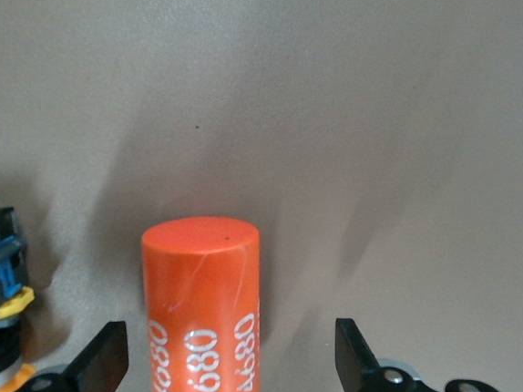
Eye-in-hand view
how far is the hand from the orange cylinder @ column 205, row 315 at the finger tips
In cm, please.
4.6 cm
